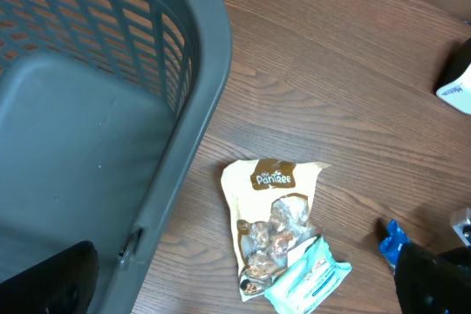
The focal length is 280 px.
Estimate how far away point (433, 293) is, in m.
0.071
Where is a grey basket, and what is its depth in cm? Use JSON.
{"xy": [83, 134], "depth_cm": 38.5}
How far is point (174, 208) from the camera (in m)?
0.420
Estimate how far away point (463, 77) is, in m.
0.442
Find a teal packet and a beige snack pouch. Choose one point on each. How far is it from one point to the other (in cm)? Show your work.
Teal packet: at (314, 276), depth ≈ 41.2 cm
Beige snack pouch: at (268, 184), depth ≈ 40.1 cm
Offset across the image ≈ 15.1 cm
Depth offset = 41.2 - 40.1 = 1.1 cm
Total distance = √(offset across the image² + depth offset²) = √(15.1² + 1.1²) = 15.1 cm
